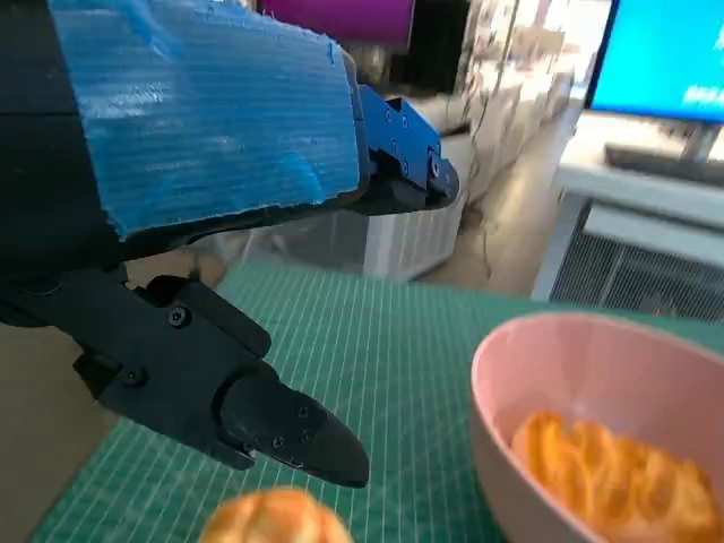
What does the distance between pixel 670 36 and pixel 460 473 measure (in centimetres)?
110.4

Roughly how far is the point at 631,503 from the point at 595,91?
106.9 cm

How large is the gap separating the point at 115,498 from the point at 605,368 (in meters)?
0.32

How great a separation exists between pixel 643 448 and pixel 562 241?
3.583 ft

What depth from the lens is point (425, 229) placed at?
1.76m

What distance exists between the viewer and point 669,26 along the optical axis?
94.7 cm

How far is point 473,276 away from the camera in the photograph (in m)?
1.99

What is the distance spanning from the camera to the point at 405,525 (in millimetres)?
255

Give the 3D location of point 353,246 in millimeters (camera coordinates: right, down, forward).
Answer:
(-24, -97, 1517)

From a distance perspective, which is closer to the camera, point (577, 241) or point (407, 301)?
point (407, 301)

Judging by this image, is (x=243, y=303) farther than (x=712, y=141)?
No

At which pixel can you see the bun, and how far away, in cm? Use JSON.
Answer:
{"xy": [274, 519], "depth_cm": 20.4}

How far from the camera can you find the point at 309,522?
0.21m

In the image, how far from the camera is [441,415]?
336mm

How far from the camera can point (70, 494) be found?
0.804ft

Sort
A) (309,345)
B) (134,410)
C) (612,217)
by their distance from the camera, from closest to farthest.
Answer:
(134,410), (309,345), (612,217)

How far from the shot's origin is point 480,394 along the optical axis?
229mm

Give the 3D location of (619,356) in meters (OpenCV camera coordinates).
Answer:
(0.178, 0.057, 0.303)
